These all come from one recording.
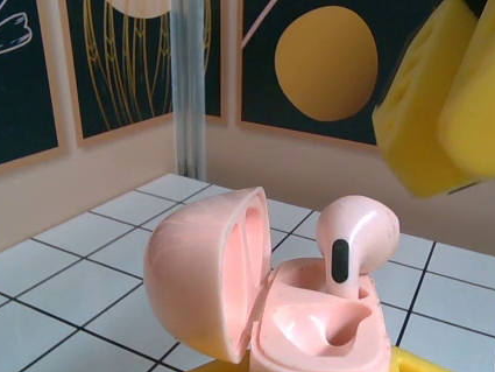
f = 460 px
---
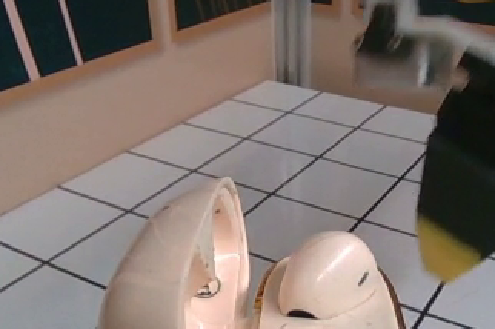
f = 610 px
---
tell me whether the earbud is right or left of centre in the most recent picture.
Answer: right
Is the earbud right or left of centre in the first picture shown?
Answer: right
